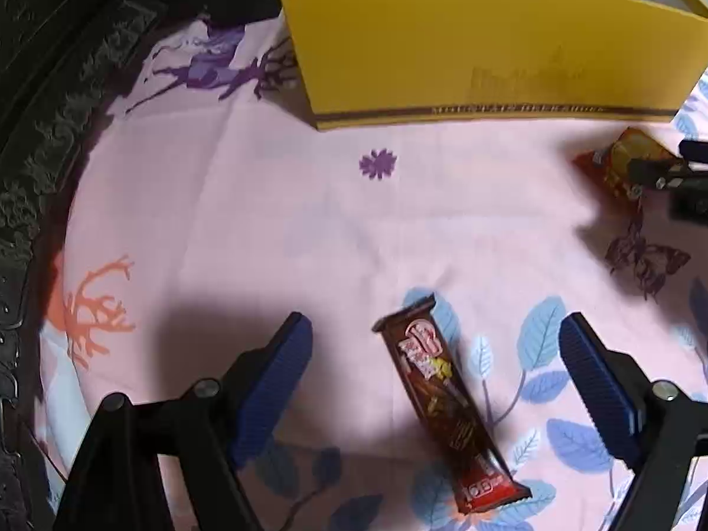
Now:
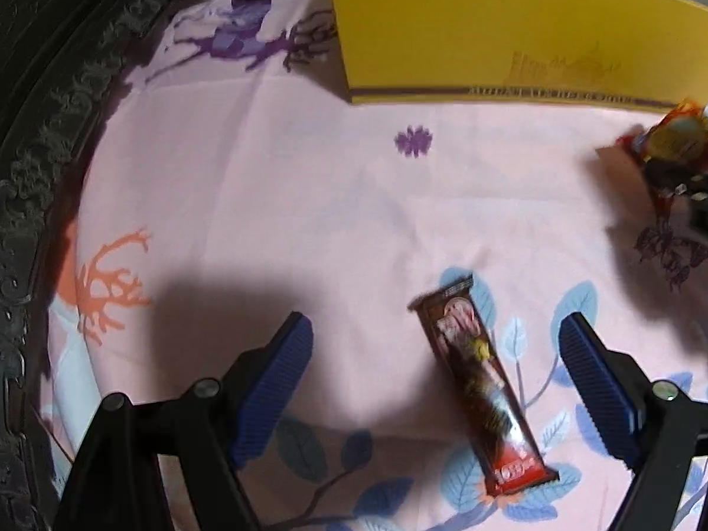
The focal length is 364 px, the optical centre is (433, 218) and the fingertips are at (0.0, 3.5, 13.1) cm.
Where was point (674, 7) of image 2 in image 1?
[640, 11]
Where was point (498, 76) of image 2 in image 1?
[459, 94]
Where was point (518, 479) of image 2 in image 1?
[488, 497]
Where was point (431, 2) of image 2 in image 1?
[387, 25]
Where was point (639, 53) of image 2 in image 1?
[603, 60]
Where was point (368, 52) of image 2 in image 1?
[330, 79]
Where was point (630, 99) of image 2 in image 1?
[598, 107]
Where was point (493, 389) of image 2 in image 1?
[457, 408]
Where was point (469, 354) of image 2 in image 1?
[430, 374]
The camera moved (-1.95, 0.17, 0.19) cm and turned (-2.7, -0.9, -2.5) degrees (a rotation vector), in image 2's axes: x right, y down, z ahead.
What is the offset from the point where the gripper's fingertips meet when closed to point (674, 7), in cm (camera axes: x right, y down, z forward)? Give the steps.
Same point in image 1: (640, 11)
Lens distortion: too large to triangulate
Estimated depth ≈ 17.0 cm
Right of the camera ≈ 15.9 cm
Down from the camera ≈ -13.9 cm
From the fingertips = (right, down, depth) − fingertips = (15.9, -13.9, 17.0) − (0.0, 3.5, 13.1) = (15.9, -17.4, 3.9) cm
Would closing now pinch that exact spot? no
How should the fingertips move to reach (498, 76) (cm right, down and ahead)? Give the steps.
Same point in image 1: (459, 94)
Lens distortion: too large to triangulate
Estimated depth ≈ 24.2 cm
Right of the camera ≈ 4.6 cm
Down from the camera ≈ -10.1 cm
From the fingertips = (right, down, depth) − fingertips = (4.6, -10.1, 24.2) − (0.0, 3.5, 13.1) = (4.6, -13.6, 11.1) cm
Would closing now pinch that exact spot? no
